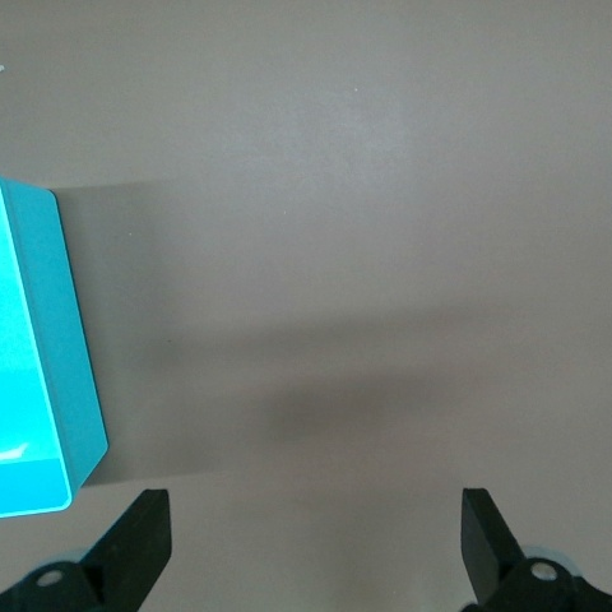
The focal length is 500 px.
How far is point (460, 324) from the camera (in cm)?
55.2
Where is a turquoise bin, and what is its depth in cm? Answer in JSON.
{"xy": [21, 430], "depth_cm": 56.7}
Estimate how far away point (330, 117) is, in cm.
50.6
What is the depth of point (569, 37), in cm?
49.6
